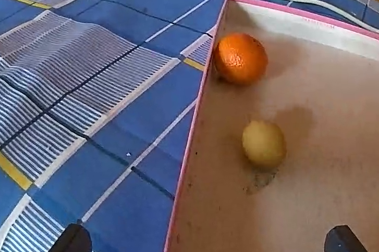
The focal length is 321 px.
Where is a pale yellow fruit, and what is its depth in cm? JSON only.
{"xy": [263, 143], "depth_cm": 17.5}
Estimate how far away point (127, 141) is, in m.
0.192
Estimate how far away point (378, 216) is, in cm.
17.7
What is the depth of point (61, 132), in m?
0.190
